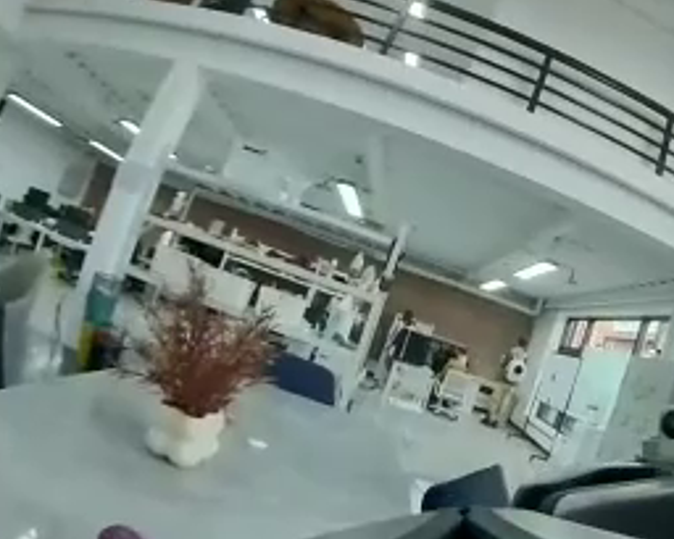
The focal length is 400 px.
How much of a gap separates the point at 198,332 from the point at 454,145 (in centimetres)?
263.7

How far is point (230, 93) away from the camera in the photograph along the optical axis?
4.019 metres

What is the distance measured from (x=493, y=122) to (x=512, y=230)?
7.003 feet

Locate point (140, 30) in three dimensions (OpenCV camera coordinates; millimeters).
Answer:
(-1772, -2051, 3276)

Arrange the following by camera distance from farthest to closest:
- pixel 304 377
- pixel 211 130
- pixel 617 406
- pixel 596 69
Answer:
pixel 211 130
pixel 617 406
pixel 596 69
pixel 304 377

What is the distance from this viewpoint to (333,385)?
121.3cm

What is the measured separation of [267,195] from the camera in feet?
9.714

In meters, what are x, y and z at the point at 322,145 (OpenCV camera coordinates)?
(-0.189, -1.369, 4.492)

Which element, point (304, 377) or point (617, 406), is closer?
point (304, 377)

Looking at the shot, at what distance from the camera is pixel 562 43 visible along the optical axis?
3.045 metres

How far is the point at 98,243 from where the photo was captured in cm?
298.0

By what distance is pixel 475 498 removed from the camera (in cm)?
68.0

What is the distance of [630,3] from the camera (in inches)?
114.90

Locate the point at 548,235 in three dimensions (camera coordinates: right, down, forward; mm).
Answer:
(2348, -438, 4073)

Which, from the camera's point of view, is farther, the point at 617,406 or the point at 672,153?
the point at 617,406

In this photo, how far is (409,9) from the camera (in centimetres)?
327.5

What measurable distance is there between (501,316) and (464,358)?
0.904m

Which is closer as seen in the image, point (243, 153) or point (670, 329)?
point (243, 153)

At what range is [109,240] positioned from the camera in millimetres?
2973

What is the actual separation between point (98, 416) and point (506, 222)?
4.480m

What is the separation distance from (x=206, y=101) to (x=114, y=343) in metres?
2.818

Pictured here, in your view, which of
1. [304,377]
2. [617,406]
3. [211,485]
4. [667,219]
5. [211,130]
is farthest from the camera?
[211,130]

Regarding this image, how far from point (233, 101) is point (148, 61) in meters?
0.966
